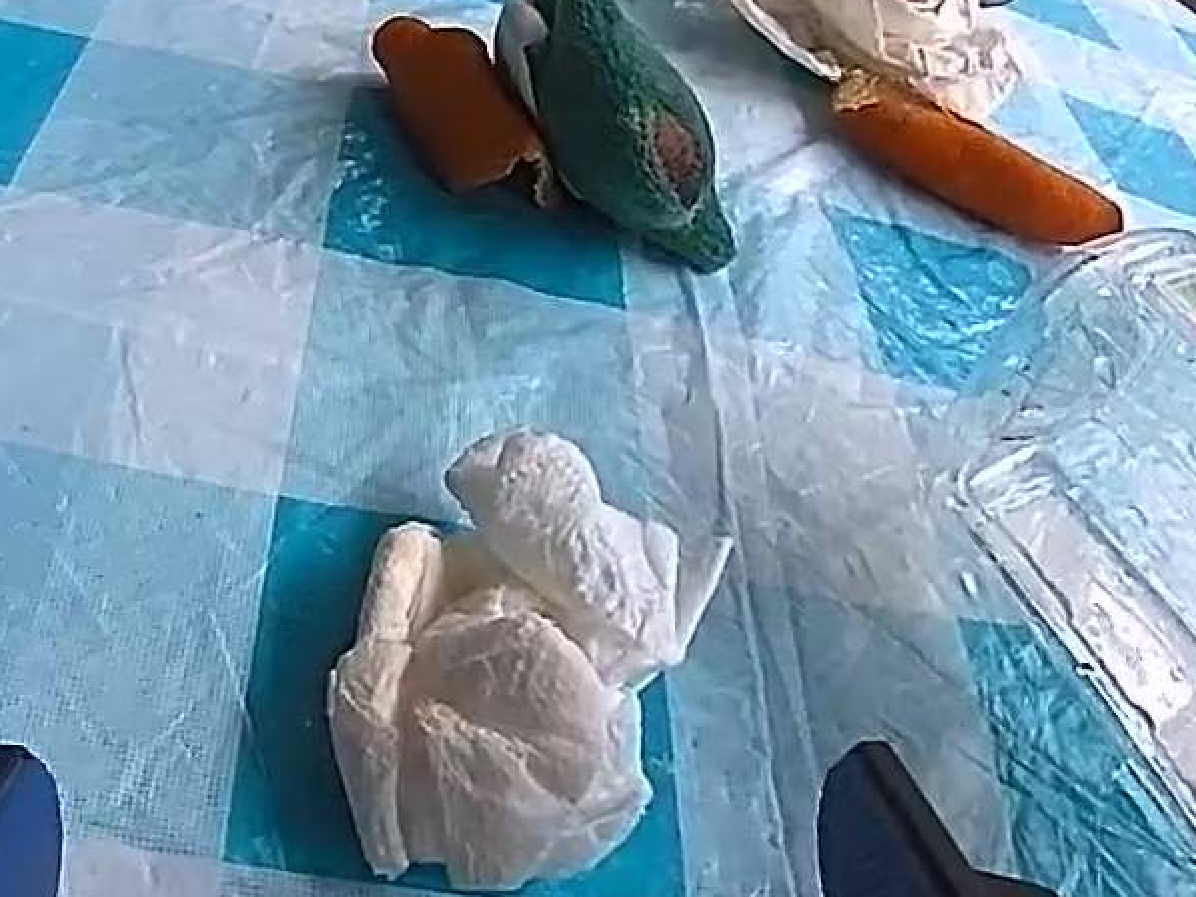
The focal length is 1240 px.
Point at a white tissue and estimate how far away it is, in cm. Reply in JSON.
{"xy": [501, 655], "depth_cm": 13.6}
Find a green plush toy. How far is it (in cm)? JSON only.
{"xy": [624, 131], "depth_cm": 20.0}
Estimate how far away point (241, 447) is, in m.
0.173
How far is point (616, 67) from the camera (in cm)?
20.0
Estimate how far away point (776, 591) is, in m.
0.178
